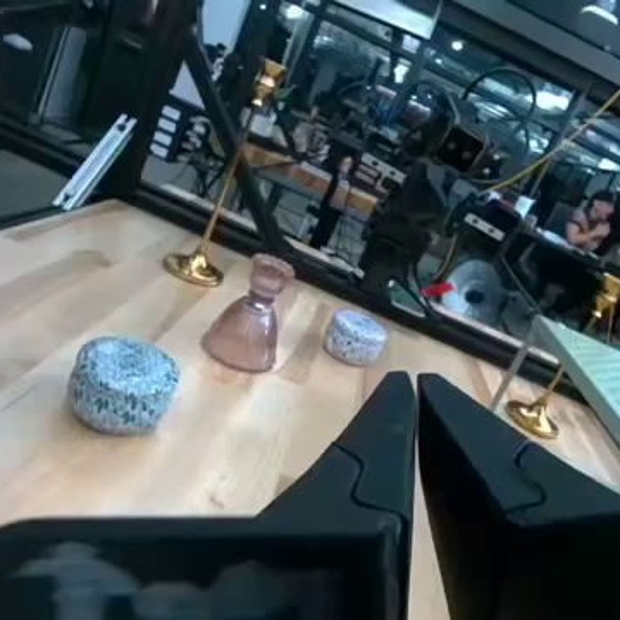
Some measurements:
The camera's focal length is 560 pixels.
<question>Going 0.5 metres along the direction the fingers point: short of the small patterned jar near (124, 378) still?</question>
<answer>nope</answer>
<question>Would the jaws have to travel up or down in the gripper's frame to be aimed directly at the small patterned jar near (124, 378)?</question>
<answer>down</answer>
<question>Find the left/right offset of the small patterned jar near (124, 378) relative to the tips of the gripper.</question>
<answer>0.160 metres left</answer>
